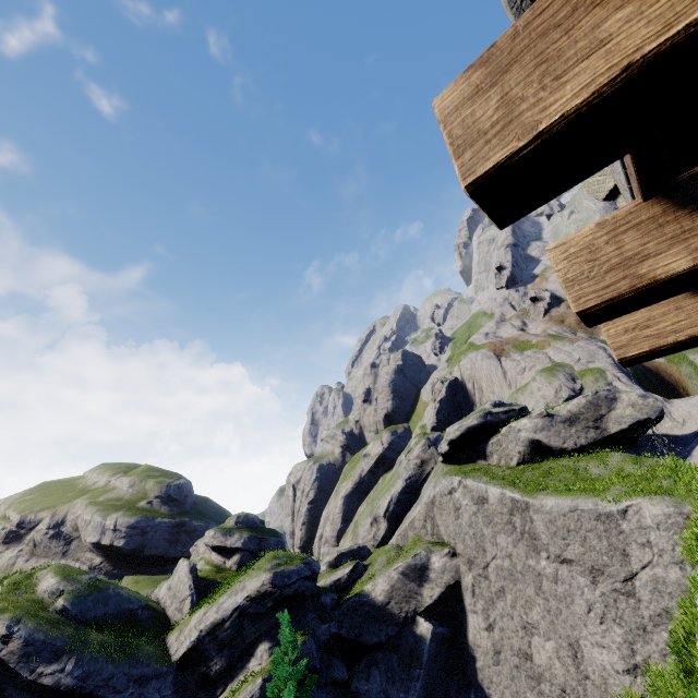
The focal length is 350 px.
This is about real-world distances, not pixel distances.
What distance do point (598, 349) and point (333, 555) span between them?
44881mm

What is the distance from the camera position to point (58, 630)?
25.1 meters

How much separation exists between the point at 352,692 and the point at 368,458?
1493 inches

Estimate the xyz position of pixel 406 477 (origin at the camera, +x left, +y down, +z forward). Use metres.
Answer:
(-7.60, 17.01, 46.31)

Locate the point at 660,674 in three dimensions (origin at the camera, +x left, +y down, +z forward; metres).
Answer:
(-15.14, 15.83, 16.97)

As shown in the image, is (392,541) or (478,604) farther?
(392,541)

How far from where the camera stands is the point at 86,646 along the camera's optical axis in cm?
2488

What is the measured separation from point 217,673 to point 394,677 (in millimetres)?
13738

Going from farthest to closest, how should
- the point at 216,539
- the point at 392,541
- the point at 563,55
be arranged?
the point at 392,541
the point at 216,539
the point at 563,55

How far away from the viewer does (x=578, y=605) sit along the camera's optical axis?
21188mm

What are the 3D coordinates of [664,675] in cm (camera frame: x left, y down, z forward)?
(-1554, 1607, 1717)

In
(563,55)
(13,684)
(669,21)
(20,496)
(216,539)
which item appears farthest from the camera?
(20,496)

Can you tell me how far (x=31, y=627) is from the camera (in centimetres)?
2459

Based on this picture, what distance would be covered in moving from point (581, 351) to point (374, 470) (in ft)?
130

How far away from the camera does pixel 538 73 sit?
105 cm

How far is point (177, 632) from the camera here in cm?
2775

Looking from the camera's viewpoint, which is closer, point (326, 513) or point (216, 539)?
point (216, 539)

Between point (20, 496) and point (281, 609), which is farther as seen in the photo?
point (20, 496)

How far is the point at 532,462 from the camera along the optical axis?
31.2 meters

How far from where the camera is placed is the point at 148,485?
5588 cm

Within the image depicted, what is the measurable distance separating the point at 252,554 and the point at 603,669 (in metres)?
30.2

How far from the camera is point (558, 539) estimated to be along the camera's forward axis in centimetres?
2270

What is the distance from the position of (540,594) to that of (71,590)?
35.2m
